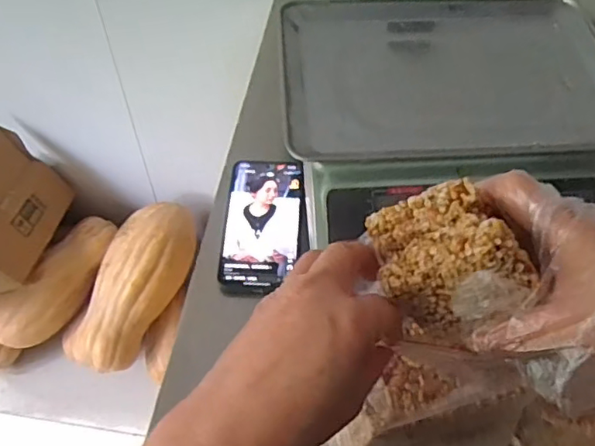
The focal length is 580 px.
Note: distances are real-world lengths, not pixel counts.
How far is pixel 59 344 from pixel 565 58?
1171 mm

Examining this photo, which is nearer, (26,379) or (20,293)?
(20,293)

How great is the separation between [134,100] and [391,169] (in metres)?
0.71

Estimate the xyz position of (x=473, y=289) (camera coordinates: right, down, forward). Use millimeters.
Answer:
(75, 28, 247)

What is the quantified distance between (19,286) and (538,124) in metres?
1.02

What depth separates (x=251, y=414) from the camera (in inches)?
8.99

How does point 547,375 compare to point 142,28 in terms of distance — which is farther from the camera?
point 142,28

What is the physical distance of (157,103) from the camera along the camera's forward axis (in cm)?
109.4

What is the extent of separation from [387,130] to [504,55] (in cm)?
17.3

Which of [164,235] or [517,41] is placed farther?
[164,235]

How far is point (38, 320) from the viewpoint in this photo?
119.7 centimetres

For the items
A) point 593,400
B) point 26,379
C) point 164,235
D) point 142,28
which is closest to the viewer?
point 593,400

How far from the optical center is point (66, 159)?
1241 millimetres

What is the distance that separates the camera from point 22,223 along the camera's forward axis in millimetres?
1156

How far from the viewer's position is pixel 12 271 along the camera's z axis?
114.2cm

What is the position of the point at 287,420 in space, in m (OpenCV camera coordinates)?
(-0.004, 0.079, 0.230)

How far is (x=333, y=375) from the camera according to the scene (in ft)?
0.78

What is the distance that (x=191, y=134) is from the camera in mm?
1142

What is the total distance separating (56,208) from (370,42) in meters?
0.86

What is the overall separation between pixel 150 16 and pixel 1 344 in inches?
30.05

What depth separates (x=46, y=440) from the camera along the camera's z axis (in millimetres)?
1244

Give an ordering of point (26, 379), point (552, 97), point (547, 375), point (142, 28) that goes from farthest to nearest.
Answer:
point (26, 379)
point (142, 28)
point (552, 97)
point (547, 375)

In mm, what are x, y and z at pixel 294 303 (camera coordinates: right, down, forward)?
(-1, 35, 253)
